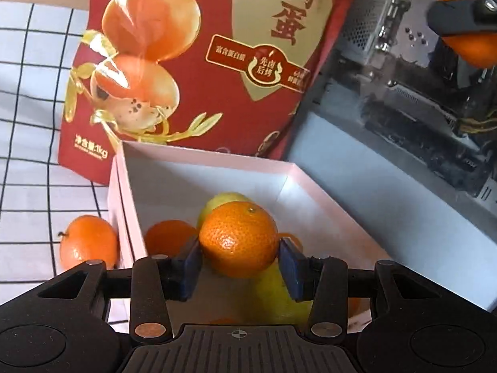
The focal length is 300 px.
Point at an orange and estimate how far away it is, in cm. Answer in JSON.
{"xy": [238, 234], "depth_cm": 12.9}
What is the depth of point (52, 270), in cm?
17.7
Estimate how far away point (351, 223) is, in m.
0.264
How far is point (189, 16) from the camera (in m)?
0.230
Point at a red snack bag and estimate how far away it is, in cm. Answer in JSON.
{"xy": [218, 12], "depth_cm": 23.5}
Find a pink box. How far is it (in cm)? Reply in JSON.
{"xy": [156, 182], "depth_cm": 26.9}
